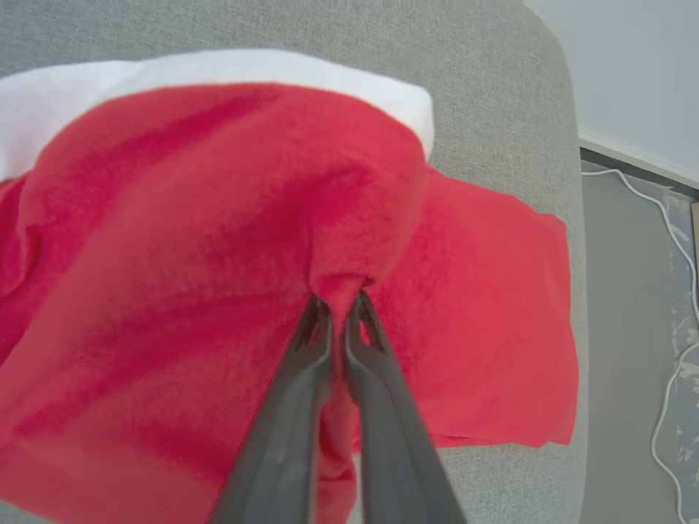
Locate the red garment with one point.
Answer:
[176, 276]

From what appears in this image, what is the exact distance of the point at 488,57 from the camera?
0.271m

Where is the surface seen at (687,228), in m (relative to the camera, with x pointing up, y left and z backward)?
(0.082, -0.836, -0.857)

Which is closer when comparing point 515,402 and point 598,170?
point 515,402

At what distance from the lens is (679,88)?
52.5 cm

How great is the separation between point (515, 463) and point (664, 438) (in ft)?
2.735

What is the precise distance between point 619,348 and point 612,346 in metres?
0.021

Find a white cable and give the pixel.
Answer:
[695, 305]

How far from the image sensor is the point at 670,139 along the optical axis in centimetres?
65.0

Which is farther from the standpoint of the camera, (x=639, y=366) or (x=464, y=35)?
(x=639, y=366)

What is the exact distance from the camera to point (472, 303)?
0.589 feet

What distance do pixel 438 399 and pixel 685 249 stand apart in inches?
40.70

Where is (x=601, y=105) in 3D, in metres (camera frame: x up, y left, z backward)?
(0.265, -0.427, -0.593)

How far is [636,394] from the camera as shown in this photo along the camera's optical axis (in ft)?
2.462

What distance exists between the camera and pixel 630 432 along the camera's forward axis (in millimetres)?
734

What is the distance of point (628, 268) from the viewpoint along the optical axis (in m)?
0.790

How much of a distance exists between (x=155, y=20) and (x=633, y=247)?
3.205 ft

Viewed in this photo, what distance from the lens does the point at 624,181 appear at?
817 mm

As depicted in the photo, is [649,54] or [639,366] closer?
[649,54]
